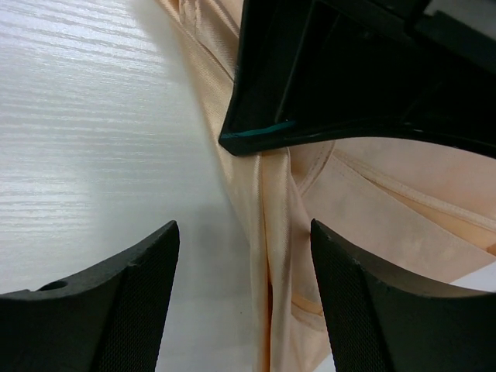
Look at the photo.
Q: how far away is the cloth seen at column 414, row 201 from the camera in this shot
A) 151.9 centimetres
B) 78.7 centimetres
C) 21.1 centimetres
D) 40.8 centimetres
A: C) 21.1 centimetres
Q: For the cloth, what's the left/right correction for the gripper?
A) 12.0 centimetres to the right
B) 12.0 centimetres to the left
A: A) 12.0 centimetres to the right
